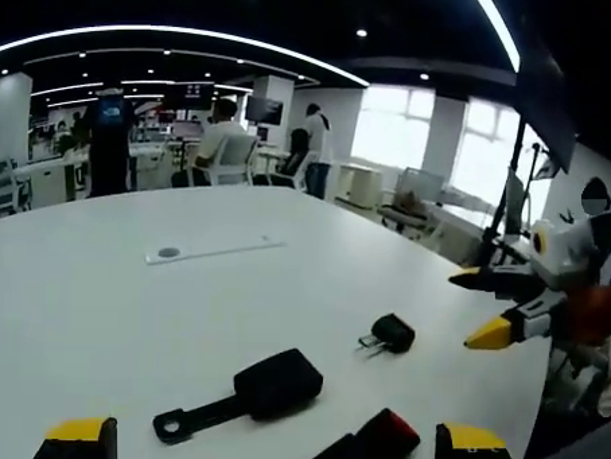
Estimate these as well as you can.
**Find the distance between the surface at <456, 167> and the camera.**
About 4.21 m from the camera.

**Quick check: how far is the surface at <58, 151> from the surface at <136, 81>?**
Around 2.86 m.

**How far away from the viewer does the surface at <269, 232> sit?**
Roughly 0.67 m from the viewpoint.

